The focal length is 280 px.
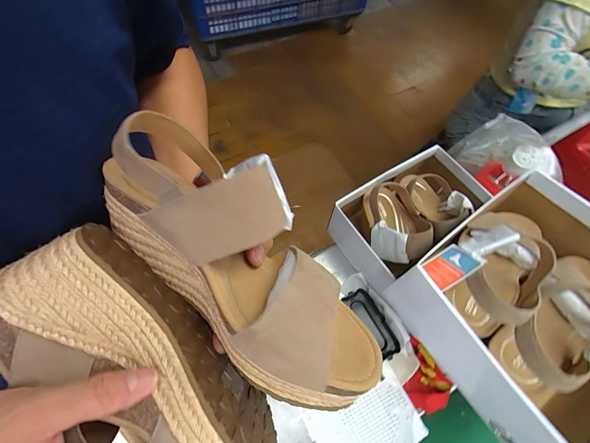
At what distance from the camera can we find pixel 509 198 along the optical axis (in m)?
0.43

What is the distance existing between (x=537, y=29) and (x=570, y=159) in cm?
28.8

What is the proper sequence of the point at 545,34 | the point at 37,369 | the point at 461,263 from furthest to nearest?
the point at 545,34
the point at 461,263
the point at 37,369

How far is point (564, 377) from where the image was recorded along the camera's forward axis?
236 mm

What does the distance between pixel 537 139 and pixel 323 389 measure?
56.7cm

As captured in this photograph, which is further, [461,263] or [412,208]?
[412,208]

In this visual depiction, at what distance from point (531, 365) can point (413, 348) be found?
0.20 m

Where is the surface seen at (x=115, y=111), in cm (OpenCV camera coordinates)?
(-12.2, -7.5, 19.4)

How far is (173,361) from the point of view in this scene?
0.18 meters

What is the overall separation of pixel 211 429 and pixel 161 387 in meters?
0.04

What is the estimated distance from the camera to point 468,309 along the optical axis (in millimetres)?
312

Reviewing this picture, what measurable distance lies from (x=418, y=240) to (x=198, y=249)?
1.115ft

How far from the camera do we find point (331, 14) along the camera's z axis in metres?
2.07

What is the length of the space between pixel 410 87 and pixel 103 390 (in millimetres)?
2190

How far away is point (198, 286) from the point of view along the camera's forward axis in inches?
8.16

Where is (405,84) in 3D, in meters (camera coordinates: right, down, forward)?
(0.745, -0.926, 1.918)

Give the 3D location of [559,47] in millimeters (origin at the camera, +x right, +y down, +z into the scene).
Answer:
(562, -369, 603)

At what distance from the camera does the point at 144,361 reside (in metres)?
0.18

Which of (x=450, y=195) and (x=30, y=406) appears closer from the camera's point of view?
(x=30, y=406)

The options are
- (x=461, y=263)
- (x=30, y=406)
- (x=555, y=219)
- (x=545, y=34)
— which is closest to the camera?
(x=30, y=406)

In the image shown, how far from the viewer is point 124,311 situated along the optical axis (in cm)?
18.3

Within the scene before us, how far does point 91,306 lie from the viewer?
18.0 cm

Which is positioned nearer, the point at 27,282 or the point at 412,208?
the point at 27,282
